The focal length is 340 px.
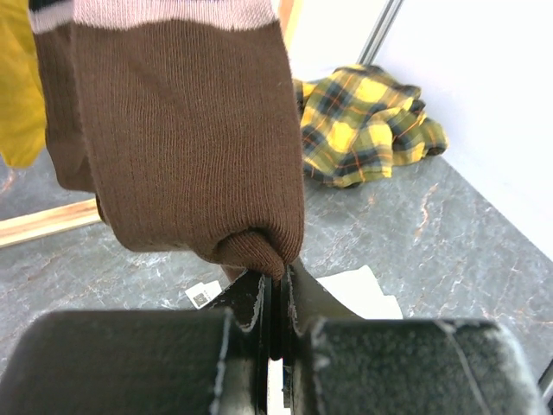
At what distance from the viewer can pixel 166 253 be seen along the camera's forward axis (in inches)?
18.01

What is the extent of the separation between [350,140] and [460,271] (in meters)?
0.301

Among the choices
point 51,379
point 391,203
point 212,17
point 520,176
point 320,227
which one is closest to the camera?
point 51,379

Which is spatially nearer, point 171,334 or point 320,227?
point 171,334

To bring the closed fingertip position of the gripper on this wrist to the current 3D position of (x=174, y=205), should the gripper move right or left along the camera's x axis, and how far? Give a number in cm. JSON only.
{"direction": "left", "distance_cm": 3.0}

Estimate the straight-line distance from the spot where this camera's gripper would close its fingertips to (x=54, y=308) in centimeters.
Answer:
36.1

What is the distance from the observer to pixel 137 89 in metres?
0.098

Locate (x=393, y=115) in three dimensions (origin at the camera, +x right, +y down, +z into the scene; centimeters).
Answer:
(21.6, -18.0, 65.1)

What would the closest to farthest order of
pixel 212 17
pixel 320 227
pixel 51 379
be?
pixel 51 379
pixel 212 17
pixel 320 227

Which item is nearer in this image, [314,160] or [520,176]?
[314,160]

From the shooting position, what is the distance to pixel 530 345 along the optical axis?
530mm

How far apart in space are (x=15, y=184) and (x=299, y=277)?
0.515 m

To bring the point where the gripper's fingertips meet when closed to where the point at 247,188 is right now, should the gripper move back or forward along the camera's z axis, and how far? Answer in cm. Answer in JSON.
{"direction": "back", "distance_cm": 5.1}

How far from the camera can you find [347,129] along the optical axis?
0.640m

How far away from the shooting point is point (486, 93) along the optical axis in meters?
0.691

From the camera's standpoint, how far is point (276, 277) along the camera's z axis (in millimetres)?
103

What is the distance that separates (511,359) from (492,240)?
2.406 feet

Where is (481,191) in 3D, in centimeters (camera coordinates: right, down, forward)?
(44.0, -3.8, 73.7)

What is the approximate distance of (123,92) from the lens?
3.85 inches

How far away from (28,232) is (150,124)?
41.1 cm

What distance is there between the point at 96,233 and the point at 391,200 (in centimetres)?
49.7

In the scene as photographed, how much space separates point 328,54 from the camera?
31.52 inches

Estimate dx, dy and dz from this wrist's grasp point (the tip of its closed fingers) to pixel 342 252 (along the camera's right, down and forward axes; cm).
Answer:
(9.9, 5.0, 38.9)

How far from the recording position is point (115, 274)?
0.423m

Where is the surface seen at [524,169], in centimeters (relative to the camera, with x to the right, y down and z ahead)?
(49.1, -7.9, 67.8)

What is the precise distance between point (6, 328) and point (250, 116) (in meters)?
0.418
